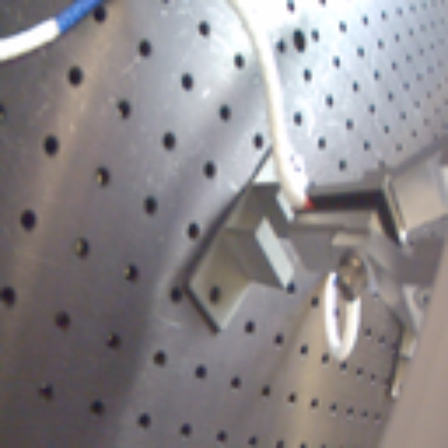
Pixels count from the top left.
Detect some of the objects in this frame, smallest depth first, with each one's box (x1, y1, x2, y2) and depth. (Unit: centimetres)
1. white cable: [0, 18, 60, 63]; 12.3 cm
2. blue and white cable: [0, 0, 102, 63]; 13.2 cm
3. gray metal bracket: [189, 161, 294, 329]; 18.0 cm

